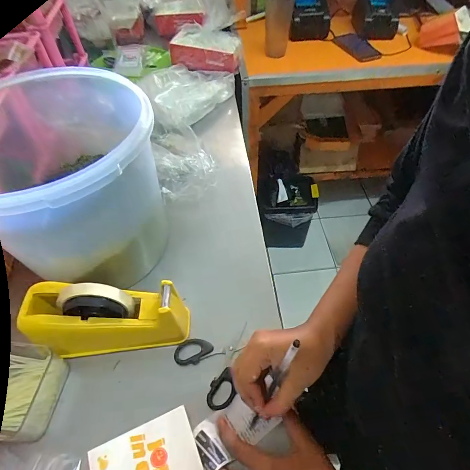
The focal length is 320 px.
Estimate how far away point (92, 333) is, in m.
0.388
